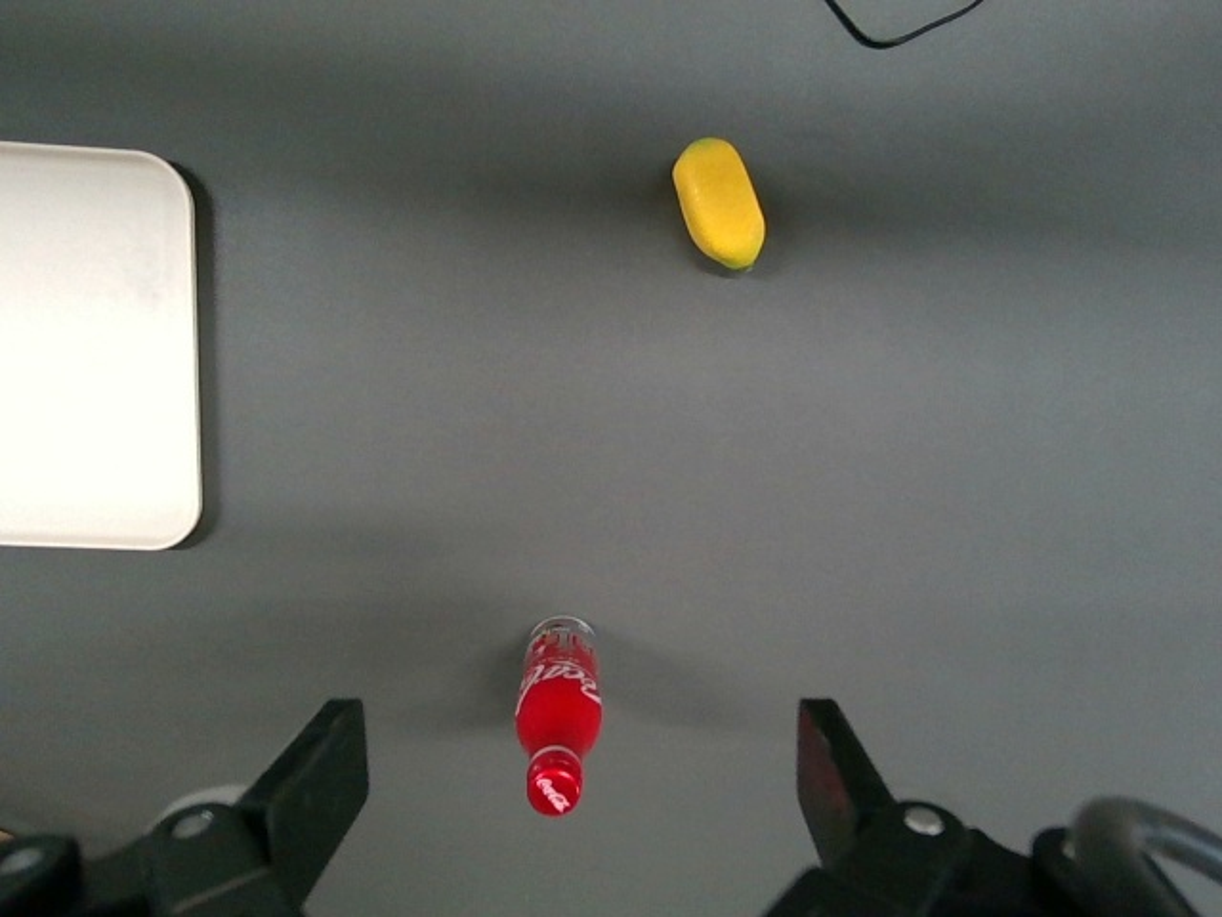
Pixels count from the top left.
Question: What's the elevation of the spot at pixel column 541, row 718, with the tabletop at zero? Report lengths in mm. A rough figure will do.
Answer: around 134 millimeters

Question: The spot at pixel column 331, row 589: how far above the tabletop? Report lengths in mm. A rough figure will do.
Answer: around 0 millimeters

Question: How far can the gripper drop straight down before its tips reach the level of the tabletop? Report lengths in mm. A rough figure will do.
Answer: around 372 millimeters

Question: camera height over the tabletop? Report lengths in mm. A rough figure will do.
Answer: around 519 millimeters

